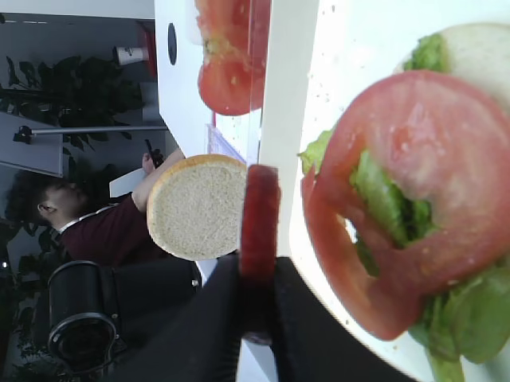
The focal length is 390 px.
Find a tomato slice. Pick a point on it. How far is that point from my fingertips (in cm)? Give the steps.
Where the fingertips would meet: at (256, 286), depth ≈ 11.9 cm
Tomato slice: at (436, 133), depth ≈ 10.9 cm
Ahead = object depth − fingertip depth = 10.9 − 11.9 = -1.0 cm
Right of the fingertips ≈ 5.0 cm
Down from the fingertips ≈ -4.6 cm
Distance = √(ahead² + right² + down²) = √((-1.0)² + 5.0² + (-4.6)²) = 6.9 cm
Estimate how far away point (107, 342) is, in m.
0.399
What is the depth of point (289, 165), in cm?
24.5
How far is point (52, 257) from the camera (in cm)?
284.7
